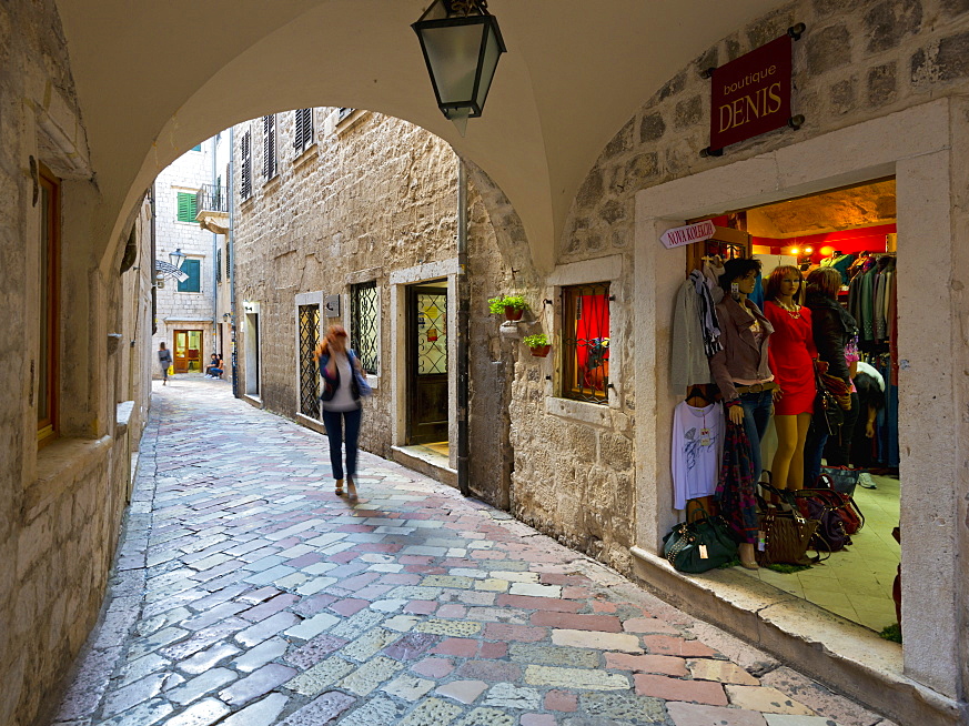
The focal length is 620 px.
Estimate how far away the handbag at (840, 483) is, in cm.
412.1
